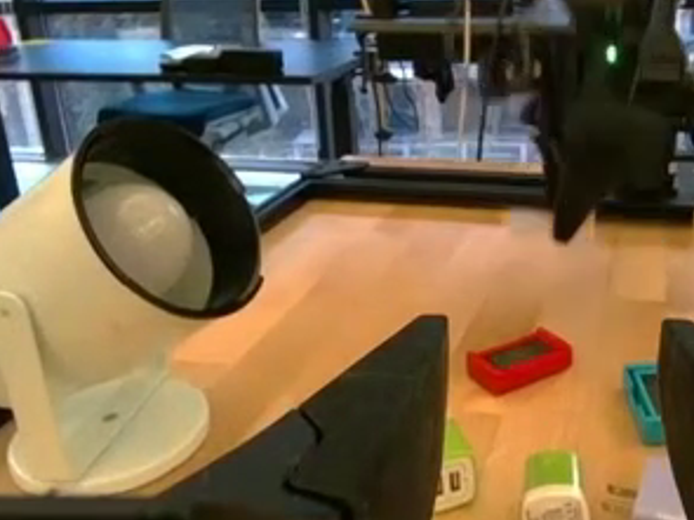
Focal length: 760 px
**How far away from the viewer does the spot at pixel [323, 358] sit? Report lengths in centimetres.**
53.3 cm

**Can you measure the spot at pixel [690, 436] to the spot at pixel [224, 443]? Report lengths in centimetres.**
39.3 cm

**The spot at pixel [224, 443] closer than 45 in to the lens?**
Yes

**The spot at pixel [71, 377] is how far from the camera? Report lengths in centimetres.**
40.3 cm

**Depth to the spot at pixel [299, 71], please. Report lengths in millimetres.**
2137 mm

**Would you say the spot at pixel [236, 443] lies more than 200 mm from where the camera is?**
Yes

